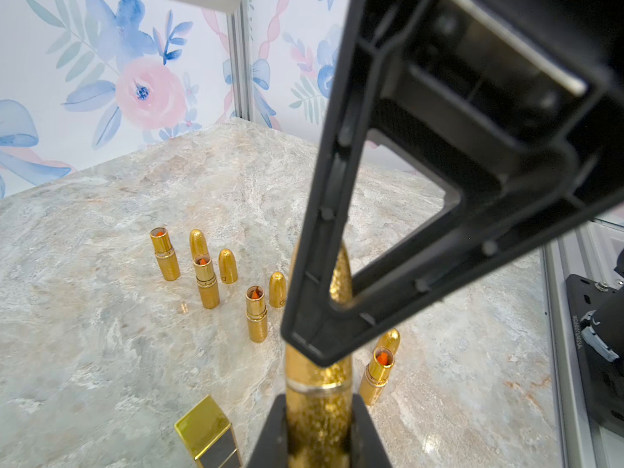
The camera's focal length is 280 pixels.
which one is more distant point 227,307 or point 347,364 Point 227,307.
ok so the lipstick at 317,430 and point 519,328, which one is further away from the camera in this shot Point 519,328.
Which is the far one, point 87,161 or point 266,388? Point 87,161.
